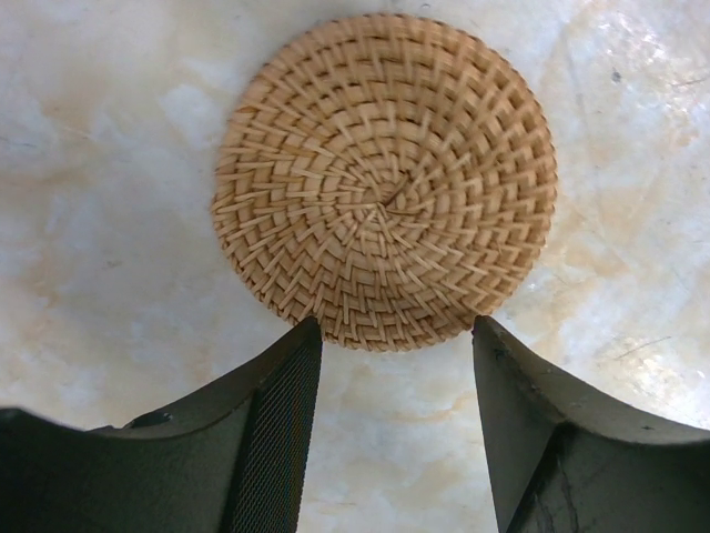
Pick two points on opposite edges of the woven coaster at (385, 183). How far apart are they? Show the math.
True span ≈ 9.6 cm
Opposite edges: (236, 106), (537, 257)
Span in the image = sqrt((537 - 236)^2 + (257 - 106)^2) = 337 px
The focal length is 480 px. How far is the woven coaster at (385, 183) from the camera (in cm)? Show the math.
Depth = focal length * true span / span in the image = 480 * 9.6 / 337 = 13.7 cm
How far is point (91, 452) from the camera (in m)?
0.04
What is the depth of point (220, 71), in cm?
12.9
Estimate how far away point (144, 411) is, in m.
0.17
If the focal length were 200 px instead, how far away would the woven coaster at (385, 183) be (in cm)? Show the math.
Depth = focal length * true span / span in the image = 200 * 9.6 / 337 = 5.7 cm
